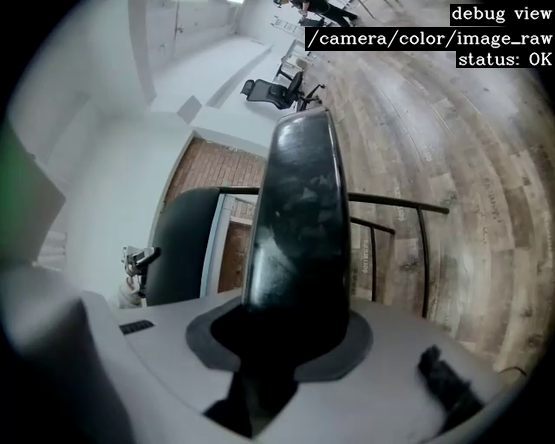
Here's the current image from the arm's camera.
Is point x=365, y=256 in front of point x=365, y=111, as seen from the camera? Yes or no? yes
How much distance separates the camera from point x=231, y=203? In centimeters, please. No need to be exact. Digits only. 66
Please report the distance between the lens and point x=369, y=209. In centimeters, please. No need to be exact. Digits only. 67
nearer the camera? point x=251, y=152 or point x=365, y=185 point x=365, y=185
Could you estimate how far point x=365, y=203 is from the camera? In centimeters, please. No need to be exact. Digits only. 70
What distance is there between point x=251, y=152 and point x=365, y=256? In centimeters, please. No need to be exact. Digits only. 173
